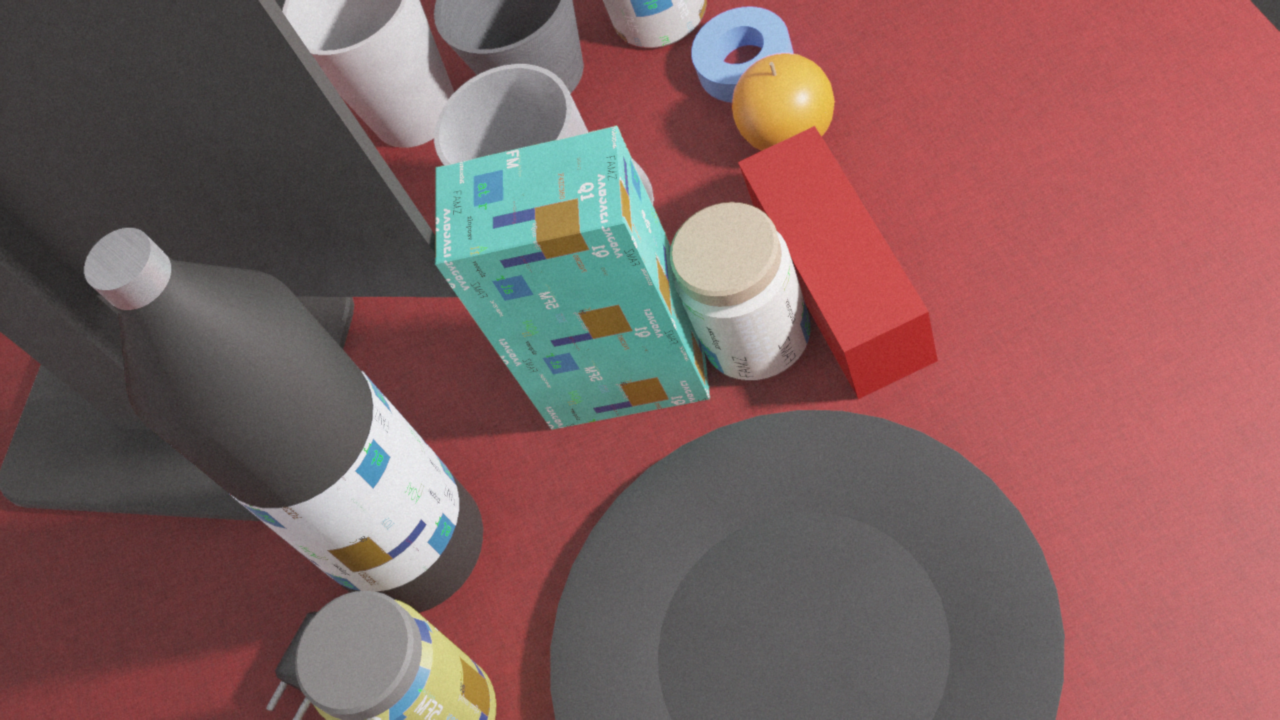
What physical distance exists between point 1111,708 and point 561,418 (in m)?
0.340

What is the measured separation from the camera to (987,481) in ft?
2.552

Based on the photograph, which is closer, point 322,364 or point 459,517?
point 322,364

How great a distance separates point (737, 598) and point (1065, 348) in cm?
22.7

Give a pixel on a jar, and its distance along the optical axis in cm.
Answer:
(387, 665), 70.6 cm

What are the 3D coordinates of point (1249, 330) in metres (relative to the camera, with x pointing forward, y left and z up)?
(0.798, -0.326, 0.016)

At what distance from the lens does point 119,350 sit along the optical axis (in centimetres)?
86.6

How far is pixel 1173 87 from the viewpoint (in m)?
0.884

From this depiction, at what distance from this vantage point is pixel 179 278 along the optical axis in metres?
0.624

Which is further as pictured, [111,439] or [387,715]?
[111,439]

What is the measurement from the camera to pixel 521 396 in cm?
89.9

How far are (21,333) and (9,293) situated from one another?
51mm

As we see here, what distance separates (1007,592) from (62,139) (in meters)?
0.511

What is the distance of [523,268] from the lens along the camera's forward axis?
736 millimetres

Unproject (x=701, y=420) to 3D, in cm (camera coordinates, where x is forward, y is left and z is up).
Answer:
(85.9, -3.5, -3.5)

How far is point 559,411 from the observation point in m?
0.863

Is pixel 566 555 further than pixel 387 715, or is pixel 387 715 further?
pixel 566 555

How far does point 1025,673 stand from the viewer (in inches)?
28.67

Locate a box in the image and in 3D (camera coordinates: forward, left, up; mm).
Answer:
(570, 277), at (745, 35, 41)
